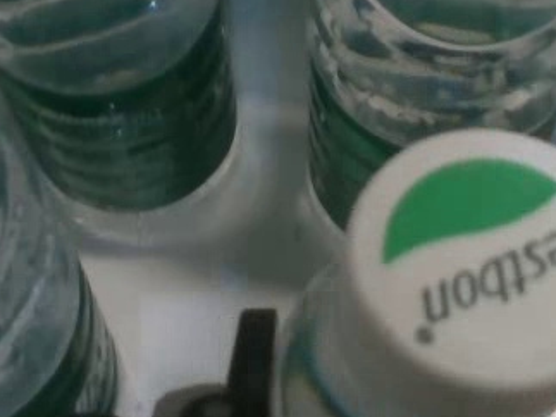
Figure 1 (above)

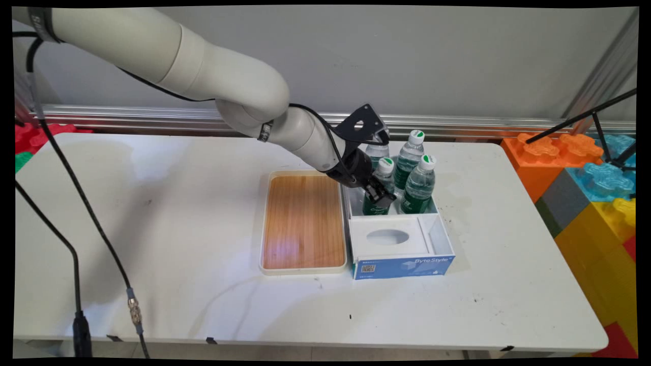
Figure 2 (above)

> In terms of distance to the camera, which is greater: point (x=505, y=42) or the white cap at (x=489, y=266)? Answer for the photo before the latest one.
point (x=505, y=42)
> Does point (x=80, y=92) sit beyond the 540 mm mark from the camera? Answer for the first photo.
No.
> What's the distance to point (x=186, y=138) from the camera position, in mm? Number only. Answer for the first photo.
272
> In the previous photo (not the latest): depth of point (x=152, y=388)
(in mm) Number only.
297
